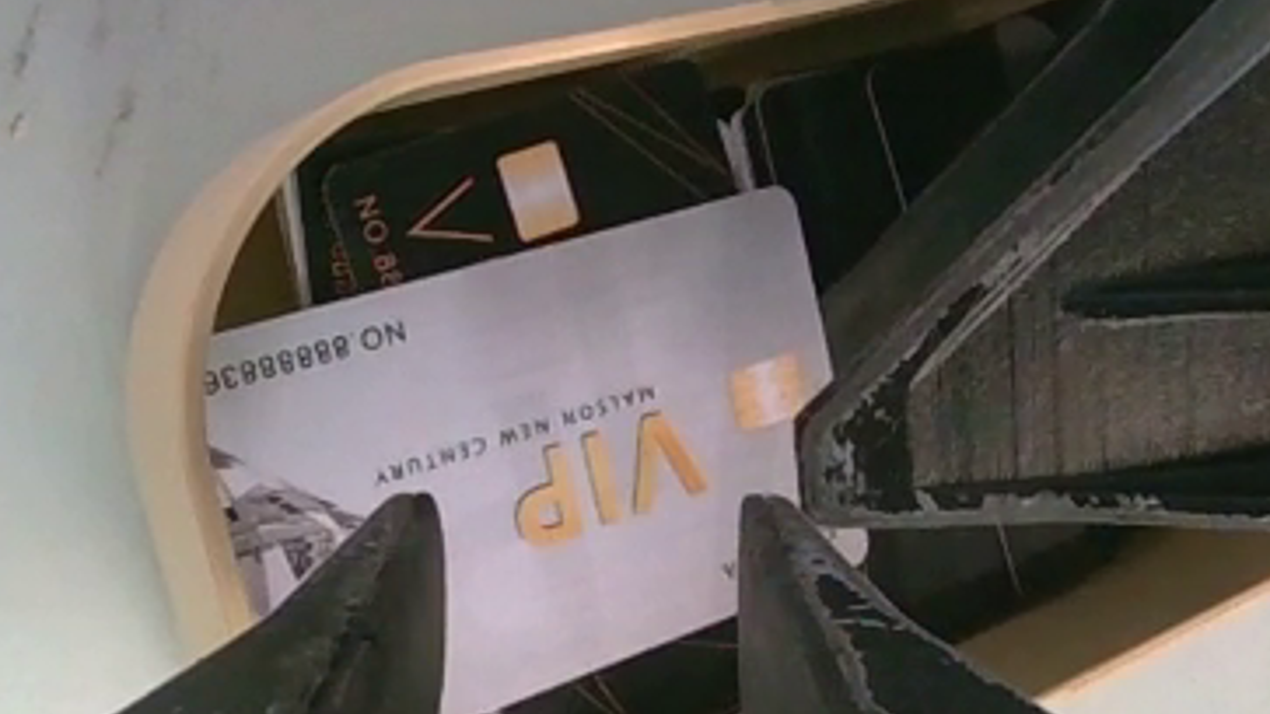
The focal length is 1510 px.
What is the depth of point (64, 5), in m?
0.186
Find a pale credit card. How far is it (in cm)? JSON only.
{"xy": [568, 386], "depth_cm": 18.9}
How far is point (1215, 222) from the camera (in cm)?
15.6
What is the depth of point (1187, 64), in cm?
15.2
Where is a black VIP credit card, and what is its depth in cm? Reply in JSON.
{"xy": [600, 159], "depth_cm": 19.0}
